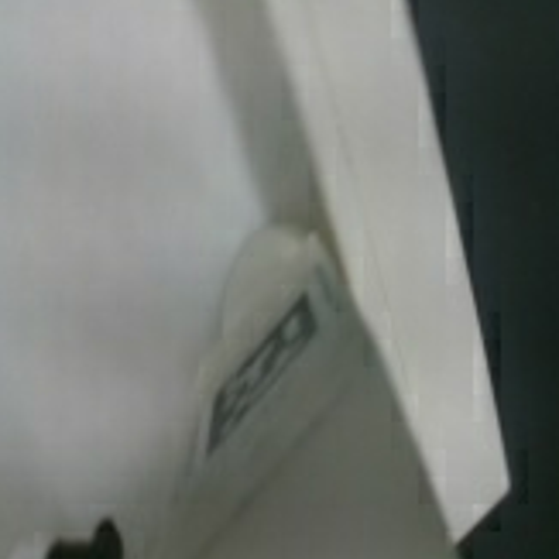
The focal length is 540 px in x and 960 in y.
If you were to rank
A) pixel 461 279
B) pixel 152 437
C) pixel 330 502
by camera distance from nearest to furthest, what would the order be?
1. pixel 330 502
2. pixel 461 279
3. pixel 152 437

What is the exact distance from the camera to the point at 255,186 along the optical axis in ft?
0.481

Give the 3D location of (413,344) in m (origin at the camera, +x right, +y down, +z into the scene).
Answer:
(0.033, 0.009, 0.132)

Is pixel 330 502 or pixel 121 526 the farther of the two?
pixel 121 526

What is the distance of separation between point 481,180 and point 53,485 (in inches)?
5.16

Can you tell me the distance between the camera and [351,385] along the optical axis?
0.272ft

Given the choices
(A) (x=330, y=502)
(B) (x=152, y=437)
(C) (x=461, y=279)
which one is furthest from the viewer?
(B) (x=152, y=437)

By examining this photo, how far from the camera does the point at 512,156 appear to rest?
15.8 centimetres

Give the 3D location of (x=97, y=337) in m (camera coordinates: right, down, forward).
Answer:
(-0.048, 0.009, 0.148)

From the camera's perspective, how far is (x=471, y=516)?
5.62 inches

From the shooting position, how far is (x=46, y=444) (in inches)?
5.95

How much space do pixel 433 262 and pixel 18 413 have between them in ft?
0.362

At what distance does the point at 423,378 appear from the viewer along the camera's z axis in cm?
13.4

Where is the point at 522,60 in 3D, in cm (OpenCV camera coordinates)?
(7.1, -3.6, 15.3)

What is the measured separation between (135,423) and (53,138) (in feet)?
0.155

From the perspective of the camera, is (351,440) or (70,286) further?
(70,286)

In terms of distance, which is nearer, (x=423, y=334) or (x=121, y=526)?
(x=423, y=334)

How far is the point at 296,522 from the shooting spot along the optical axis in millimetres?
74

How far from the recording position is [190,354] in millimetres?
151

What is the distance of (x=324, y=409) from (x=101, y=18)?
88 millimetres

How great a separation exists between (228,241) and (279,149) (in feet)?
0.065

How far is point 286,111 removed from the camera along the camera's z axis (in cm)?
14.4
